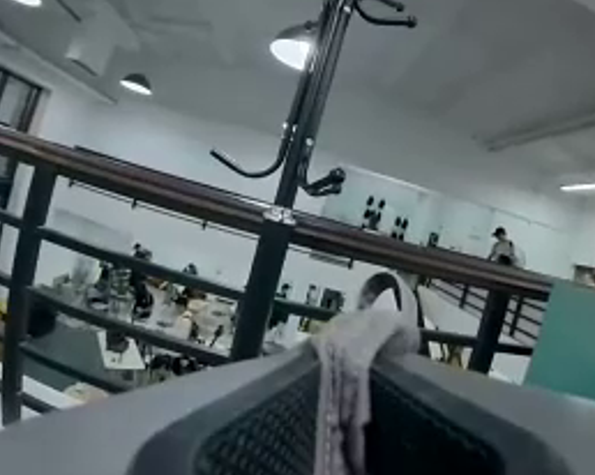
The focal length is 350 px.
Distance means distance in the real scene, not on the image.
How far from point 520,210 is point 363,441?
753.4cm

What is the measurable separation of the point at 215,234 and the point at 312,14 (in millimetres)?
4162

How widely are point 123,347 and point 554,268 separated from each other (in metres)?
8.277

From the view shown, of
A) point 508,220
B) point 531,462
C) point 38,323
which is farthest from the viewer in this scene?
point 508,220

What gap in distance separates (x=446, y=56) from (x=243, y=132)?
357.0 centimetres

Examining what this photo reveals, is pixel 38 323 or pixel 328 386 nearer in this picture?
pixel 328 386

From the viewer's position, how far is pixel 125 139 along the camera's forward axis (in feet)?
19.059

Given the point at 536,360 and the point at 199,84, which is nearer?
the point at 536,360

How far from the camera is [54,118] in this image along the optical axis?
5270 mm

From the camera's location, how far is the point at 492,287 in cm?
89.3

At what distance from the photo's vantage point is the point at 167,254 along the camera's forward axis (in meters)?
6.513

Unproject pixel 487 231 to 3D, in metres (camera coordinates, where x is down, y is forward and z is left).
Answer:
(-0.038, 6.411, -3.809)

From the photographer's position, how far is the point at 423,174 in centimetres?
610.6

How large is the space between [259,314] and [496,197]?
22.619 feet

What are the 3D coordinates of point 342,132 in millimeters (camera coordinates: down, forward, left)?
(-1862, 5942, -788)

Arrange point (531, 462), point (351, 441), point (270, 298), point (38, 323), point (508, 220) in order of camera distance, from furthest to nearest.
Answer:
point (508, 220) > point (38, 323) > point (270, 298) > point (351, 441) > point (531, 462)

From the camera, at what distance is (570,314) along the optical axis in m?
0.760

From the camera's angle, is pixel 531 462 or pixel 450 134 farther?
pixel 450 134

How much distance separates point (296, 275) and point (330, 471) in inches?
255.91

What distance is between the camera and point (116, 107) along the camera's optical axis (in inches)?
224.45

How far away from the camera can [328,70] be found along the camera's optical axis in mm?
519

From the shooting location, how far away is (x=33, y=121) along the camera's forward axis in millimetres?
4909

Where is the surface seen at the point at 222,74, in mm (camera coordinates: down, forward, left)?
(-2806, 5638, 1361)
